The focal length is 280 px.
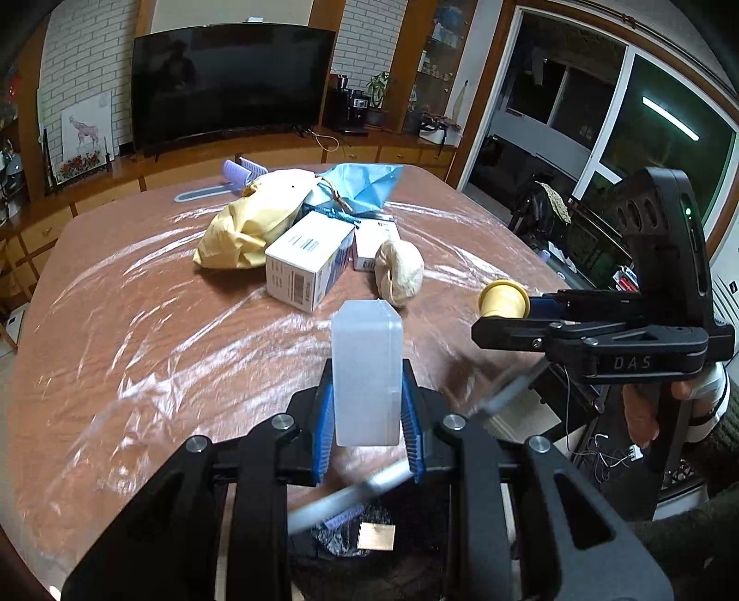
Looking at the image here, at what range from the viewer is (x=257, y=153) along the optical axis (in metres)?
1.423

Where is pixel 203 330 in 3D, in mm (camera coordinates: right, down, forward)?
(-125, 21, 192)

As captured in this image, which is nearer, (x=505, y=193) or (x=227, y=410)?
(x=227, y=410)

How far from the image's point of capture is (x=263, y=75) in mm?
1213

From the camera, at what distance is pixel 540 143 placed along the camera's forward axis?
2.756 metres

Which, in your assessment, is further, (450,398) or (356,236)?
(356,236)

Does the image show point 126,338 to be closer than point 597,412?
Yes

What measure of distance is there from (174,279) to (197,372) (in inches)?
4.16

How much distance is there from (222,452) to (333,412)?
4.5 cm

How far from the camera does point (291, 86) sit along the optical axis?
136.8 centimetres

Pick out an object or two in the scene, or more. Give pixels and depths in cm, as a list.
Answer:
- white-blue box [304, 261]: 20.1 cm
- beige crumpled wad [400, 272]: 22.1 cm
- plastic-covered brown table [138, 324]: 17.7 cm
- blue bag [365, 185]: 30.1 cm
- translucent plastic floss box [366, 370]: 10.0 cm
- yellow bag [251, 227]: 19.2 cm

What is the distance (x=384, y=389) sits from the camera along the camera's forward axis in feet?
0.329

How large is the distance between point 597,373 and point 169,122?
1.880 m

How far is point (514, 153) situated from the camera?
9.619ft

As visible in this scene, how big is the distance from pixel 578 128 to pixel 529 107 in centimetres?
76.0

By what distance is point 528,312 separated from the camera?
17.0cm

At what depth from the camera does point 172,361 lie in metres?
0.167

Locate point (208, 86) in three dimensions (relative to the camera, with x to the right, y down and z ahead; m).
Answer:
(-0.899, -1.224, 1.063)
